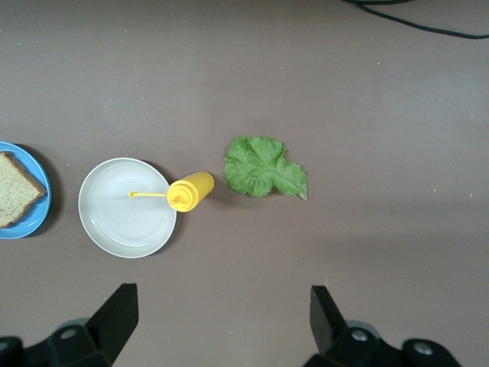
I need the distance from the fingertips to the leaf. (in centimeters) Leave out the unit.
39.3
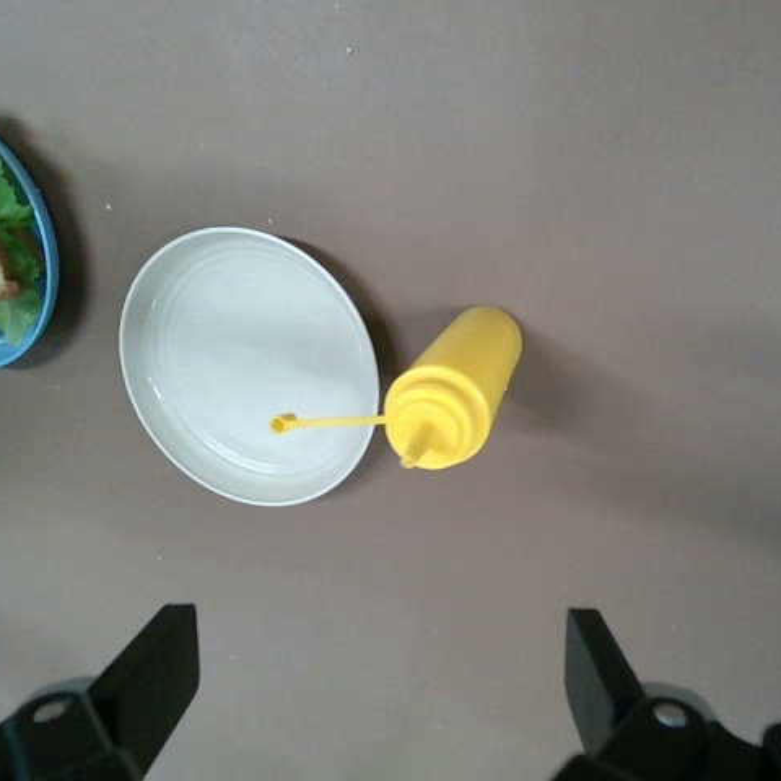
I need the distance from the fingertips to the lettuce at x=13, y=316. (in centimeters) Leave out the unit.
43.9
